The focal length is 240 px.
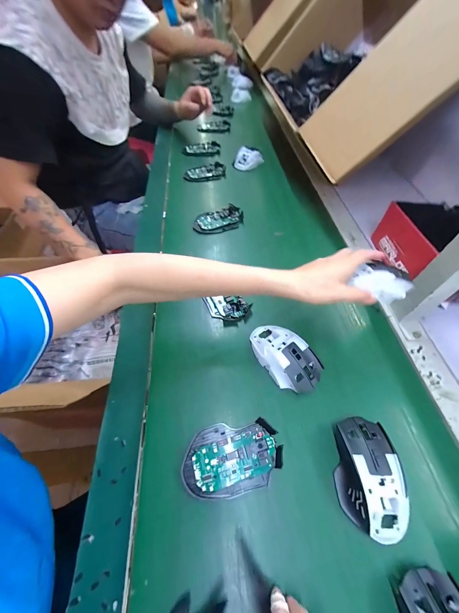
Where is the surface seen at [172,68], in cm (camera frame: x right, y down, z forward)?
(-29.4, -123.0, 124.4)

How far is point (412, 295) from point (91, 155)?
2.971ft

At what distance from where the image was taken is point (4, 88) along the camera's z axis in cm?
56.9

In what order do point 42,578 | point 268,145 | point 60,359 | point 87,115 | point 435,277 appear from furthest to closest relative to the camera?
point 268,145 → point 87,115 → point 60,359 → point 435,277 → point 42,578

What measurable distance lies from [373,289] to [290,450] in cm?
23.5

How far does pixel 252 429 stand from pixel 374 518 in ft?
0.485

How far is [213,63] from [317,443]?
1830 millimetres

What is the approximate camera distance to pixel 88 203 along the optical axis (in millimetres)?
790

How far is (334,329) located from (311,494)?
0.264 m

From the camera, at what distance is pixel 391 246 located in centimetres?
48.2

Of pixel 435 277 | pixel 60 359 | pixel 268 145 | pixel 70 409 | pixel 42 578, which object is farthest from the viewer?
pixel 268 145

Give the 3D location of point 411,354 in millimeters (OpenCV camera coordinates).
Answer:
(288, 77, 381)

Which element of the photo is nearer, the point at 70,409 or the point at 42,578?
the point at 42,578

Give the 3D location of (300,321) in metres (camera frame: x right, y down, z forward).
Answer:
(0.133, 0.028, 0.454)

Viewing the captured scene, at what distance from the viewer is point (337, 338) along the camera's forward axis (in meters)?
0.451

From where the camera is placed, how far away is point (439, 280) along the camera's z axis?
335 millimetres

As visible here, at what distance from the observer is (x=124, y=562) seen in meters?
0.236

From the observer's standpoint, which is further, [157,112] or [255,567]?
[157,112]

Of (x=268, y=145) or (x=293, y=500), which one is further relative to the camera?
(x=268, y=145)

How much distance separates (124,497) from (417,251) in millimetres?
618

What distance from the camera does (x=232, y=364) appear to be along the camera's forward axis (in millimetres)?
426

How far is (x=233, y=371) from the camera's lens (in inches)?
16.52

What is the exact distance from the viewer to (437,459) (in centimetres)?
36.7
